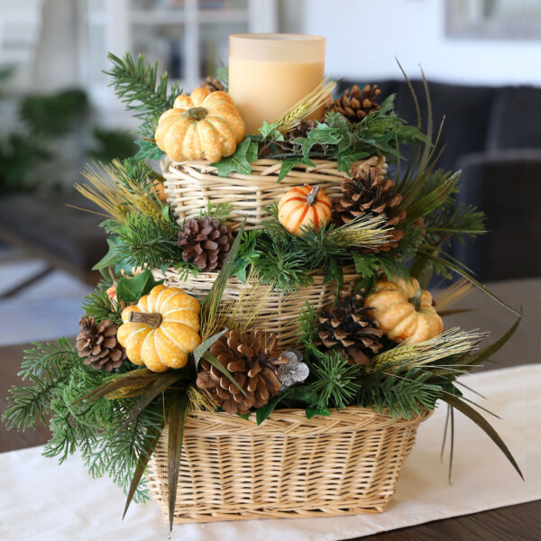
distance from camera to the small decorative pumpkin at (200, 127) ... 39 in.
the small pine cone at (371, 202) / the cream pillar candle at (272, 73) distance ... 6 in.
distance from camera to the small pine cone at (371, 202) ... 38 in.
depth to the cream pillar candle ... 41 in.
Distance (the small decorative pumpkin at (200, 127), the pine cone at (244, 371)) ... 9 in.
